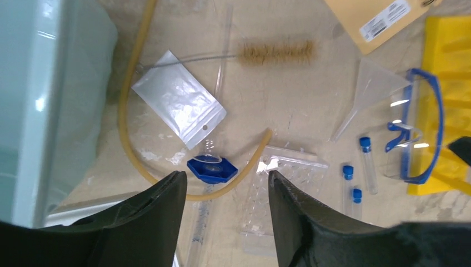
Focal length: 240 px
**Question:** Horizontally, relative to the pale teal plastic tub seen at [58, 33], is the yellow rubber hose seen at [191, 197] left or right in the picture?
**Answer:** right

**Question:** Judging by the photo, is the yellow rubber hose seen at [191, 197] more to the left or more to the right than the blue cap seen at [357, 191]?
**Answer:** left

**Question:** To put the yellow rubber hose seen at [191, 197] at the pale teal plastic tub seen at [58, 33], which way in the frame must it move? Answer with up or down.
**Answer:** up

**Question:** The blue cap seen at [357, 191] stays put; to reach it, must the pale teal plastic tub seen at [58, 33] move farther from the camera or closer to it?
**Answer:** farther

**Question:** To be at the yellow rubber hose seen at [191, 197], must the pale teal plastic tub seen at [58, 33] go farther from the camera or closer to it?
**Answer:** farther

